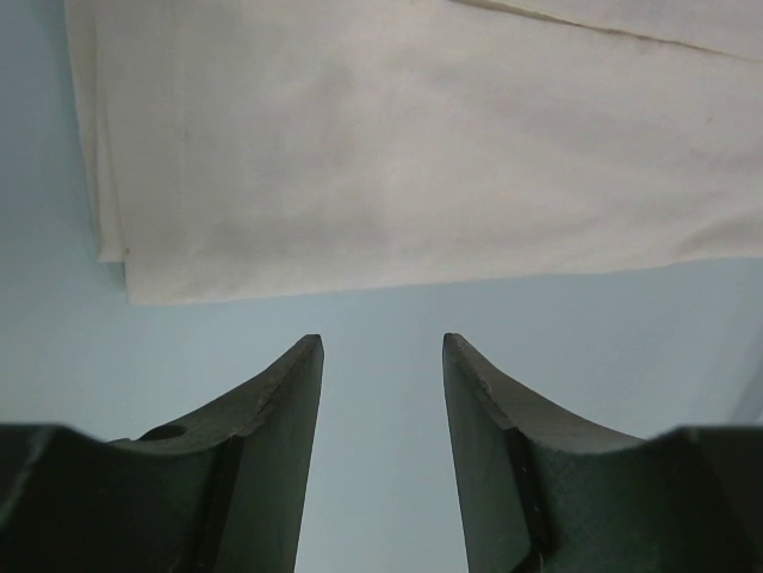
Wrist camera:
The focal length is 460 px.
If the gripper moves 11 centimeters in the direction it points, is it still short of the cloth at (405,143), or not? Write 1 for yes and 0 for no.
0
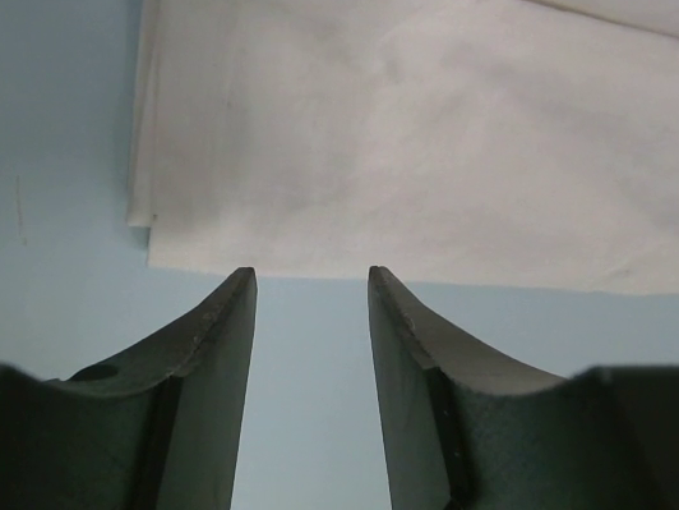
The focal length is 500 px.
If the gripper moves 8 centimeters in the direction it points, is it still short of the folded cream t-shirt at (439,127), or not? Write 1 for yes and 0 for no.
0
